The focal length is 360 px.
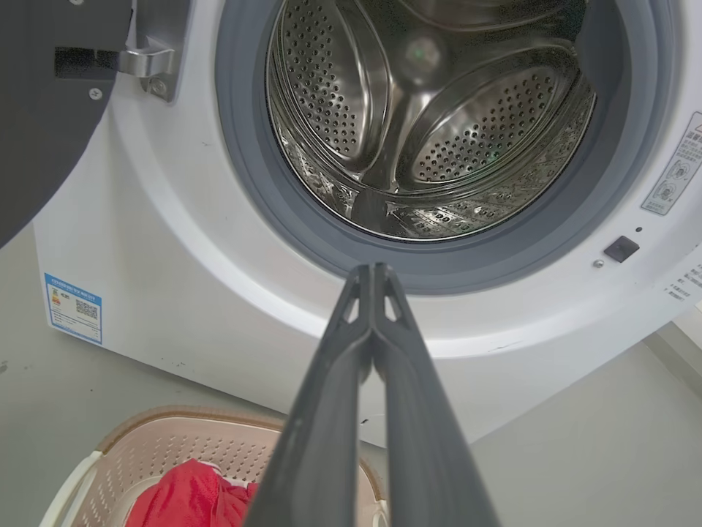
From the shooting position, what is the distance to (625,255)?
12.22 inches

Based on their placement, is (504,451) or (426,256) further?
(504,451)

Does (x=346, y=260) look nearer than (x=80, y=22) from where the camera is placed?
No

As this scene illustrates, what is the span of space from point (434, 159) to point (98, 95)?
1.841 feet

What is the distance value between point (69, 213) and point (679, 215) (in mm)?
560

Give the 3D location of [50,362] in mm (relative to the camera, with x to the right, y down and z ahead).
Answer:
(-399, 132, 500)

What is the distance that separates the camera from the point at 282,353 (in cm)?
45.2

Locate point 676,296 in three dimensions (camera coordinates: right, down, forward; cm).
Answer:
(30.4, 3.1, 30.7)

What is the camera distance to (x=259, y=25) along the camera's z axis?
9.95 inches

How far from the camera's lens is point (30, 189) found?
25.4 cm

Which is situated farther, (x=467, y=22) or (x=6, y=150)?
(x=467, y=22)

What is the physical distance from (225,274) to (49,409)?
305mm

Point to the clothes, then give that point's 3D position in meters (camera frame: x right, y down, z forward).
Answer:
[189, 501], at (-0.153, 0.224, 0.351)

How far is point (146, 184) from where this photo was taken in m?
0.33

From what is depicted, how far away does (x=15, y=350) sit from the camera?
49.3cm

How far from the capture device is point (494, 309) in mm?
381

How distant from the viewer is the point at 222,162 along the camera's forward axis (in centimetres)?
32.5

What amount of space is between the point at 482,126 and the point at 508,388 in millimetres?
455
